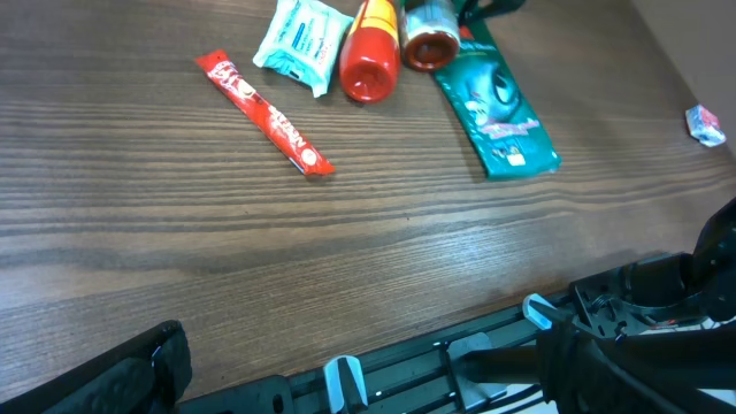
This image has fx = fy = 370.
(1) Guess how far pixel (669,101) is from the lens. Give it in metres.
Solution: ~0.706 metres
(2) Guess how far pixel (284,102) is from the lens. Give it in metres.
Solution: ~0.361 metres
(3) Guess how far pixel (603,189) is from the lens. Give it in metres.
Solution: ~0.512 metres
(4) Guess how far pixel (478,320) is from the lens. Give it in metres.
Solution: ~0.340 metres
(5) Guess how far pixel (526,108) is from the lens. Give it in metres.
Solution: ~0.483 metres
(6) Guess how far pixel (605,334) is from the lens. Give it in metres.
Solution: ~0.367 metres
